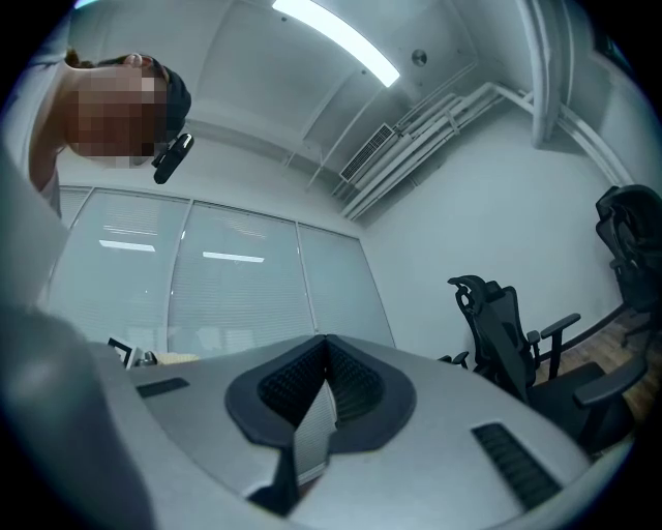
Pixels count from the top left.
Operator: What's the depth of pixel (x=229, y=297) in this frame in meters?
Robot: 1.00 meters
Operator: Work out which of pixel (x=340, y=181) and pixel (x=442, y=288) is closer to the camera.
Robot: Pixel (x=442, y=288)
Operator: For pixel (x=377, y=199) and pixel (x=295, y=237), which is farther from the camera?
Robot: Pixel (x=377, y=199)
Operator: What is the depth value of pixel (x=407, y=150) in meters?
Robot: 1.58 meters
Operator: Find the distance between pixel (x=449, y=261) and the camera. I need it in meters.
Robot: 1.59 meters
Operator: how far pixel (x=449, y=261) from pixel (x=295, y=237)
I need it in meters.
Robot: 1.80 meters
